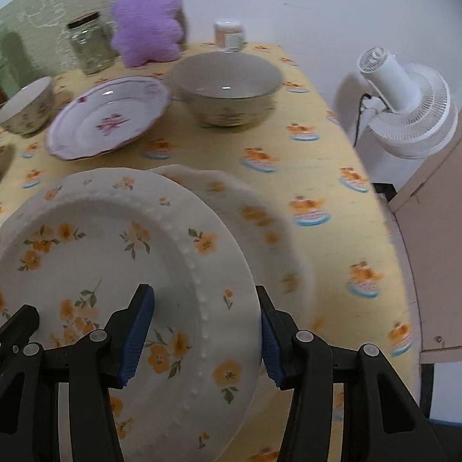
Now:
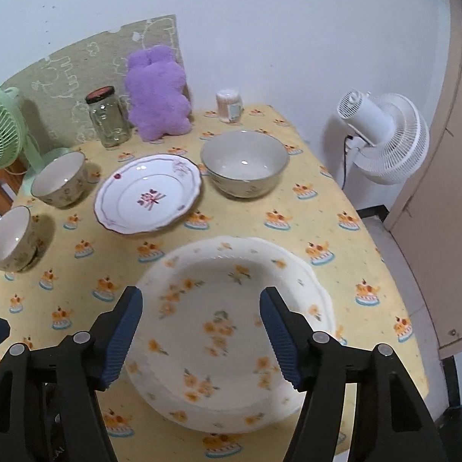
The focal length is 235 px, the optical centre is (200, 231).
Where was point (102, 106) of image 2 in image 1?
[84, 31]
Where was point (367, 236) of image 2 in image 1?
[375, 204]
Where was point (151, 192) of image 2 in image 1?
[114, 116]
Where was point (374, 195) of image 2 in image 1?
[385, 169]
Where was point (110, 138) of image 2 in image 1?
[90, 64]
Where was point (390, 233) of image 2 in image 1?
[394, 216]
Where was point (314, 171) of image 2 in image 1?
[319, 115]
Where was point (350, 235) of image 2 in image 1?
[353, 197]
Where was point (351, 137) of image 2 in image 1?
[369, 96]
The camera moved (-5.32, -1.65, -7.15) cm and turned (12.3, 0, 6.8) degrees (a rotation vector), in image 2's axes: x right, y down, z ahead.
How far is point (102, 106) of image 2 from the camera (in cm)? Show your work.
In image 1: (84, 31)
Lens distortion: too large to triangulate
Depth ≈ 42.8 cm
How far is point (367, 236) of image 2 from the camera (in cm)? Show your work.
In image 1: (375, 204)
Lens distortion: too large to triangulate
Depth ≈ 28.4 cm
